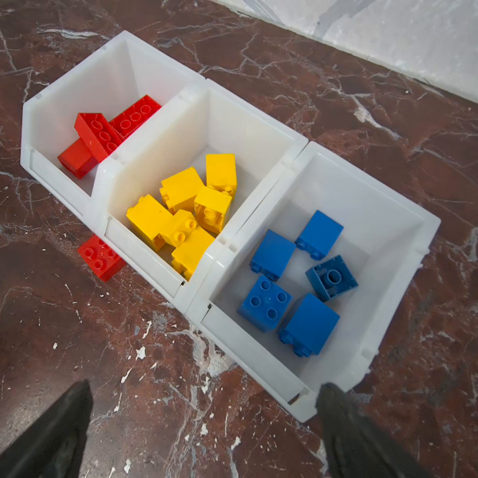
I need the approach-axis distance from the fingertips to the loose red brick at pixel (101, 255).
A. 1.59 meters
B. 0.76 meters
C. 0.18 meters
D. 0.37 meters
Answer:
C
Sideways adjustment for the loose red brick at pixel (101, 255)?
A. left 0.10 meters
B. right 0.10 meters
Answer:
A
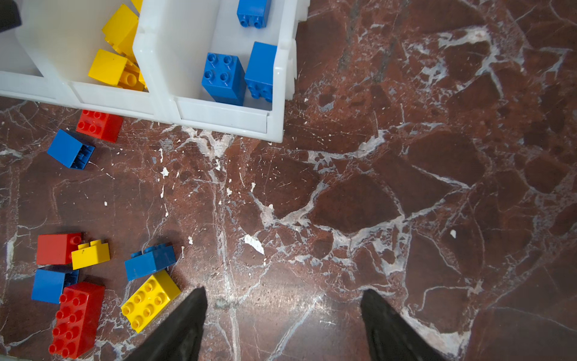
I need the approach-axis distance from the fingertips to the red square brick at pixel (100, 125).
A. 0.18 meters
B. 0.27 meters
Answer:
A
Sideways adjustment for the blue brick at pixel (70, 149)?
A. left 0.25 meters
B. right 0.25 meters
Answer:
A
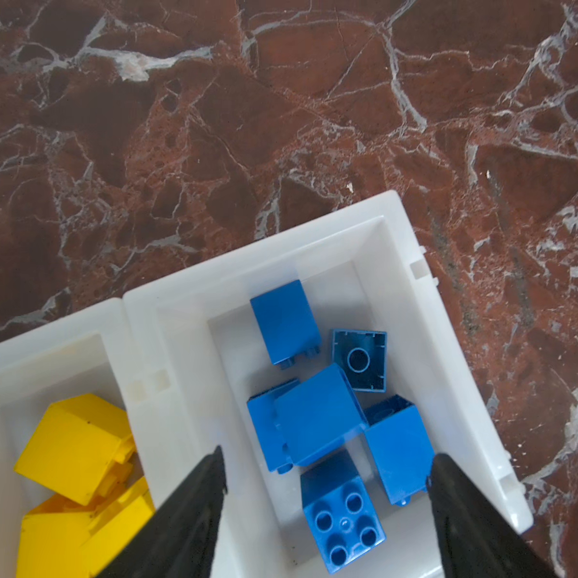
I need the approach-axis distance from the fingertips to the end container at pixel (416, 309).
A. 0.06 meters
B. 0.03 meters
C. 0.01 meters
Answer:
A
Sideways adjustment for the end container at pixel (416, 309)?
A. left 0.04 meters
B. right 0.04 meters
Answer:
B
